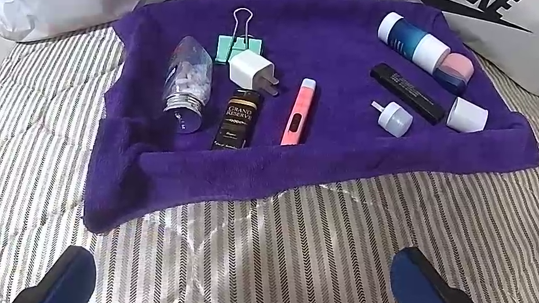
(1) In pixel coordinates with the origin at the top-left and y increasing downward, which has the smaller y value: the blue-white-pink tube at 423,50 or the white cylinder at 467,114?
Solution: the blue-white-pink tube
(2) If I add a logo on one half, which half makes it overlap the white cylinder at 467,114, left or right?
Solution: right
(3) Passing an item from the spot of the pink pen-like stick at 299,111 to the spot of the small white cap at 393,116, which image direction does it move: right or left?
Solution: right
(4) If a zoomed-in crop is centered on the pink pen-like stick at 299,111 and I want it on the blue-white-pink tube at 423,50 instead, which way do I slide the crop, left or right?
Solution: right
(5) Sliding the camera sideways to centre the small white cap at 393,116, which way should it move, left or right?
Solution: right
